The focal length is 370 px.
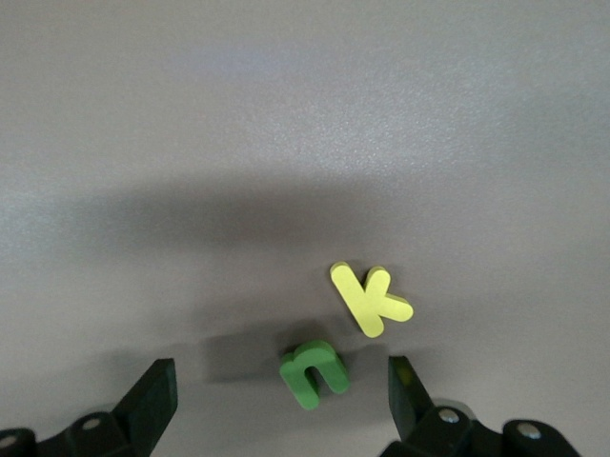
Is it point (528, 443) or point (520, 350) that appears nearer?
point (528, 443)

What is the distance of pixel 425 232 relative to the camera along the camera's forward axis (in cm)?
15.0

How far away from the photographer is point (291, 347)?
0.157m

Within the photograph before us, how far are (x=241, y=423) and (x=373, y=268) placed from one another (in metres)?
0.090

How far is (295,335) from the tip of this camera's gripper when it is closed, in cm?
1.8

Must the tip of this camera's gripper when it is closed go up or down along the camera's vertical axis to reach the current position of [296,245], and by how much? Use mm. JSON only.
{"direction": "up", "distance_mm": 54}

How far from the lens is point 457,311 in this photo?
0.507 feet

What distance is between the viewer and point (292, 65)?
14.2 centimetres

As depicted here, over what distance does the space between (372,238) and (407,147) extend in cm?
3.9

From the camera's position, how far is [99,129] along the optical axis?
14.6cm

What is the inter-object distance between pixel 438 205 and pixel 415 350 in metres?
0.063

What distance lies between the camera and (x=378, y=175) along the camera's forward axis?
0.484 feet

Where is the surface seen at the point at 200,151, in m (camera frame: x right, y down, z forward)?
(-0.042, -0.031, 0.147)

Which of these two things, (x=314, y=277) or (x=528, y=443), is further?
(x=314, y=277)

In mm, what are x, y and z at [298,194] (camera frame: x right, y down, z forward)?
(-3, -14, 149)

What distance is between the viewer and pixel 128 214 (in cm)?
15.0

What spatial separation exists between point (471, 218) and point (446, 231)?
0.011 metres

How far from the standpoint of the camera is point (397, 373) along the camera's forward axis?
0.437ft

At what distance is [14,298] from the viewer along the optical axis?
0.154 meters

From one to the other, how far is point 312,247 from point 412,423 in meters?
0.072

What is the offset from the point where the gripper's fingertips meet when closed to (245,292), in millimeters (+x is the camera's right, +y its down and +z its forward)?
(-15, -34, -10)

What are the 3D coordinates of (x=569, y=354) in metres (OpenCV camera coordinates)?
(0.113, 0.054, 0.157)

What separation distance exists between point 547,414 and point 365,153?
5.49 inches

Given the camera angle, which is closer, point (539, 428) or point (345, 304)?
point (539, 428)

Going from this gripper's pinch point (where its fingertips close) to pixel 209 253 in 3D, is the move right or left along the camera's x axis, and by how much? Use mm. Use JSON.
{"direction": "left", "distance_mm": 29}
